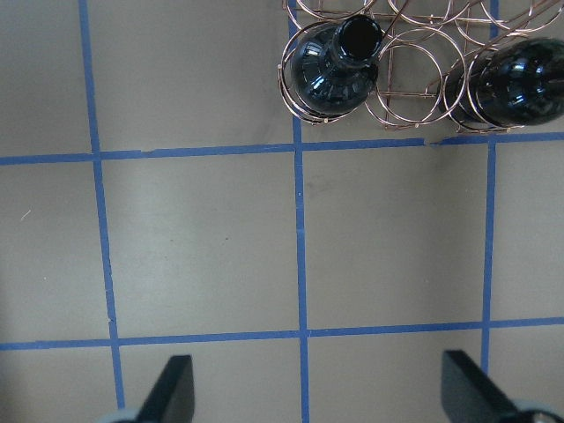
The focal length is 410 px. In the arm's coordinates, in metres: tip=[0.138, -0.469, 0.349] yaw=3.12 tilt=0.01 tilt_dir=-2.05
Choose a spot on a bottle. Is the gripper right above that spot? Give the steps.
Bottle: at (318, 75)
Where the gripper would land: (293, 234)
Offset right in the image ≈ 0.017 m
Offset up in the image ≈ 0.149 m
Image right, in the arm's axes = (cos(yaw), sin(yaw)) = (cos(3.12), sin(3.12)) = (-1.000, 0.022)
Image up, in the arm's axes = (-sin(yaw), cos(yaw)) = (-0.022, -1.000)
Move = offset right × image right + offset up × image up = 0.017 × (-1.000, 0.022) + 0.149 × (-0.022, -1.000) = (-0.020, -0.149) m
Goal = tip + move = (0.138, -0.469) + (-0.020, -0.149) = (0.118, -0.618) m
Length of the move = √((-0.020)² + (-0.149)²) = 0.150 m
Lined up (within 0.02 m)? 0.150 ≥ 0.02, so no
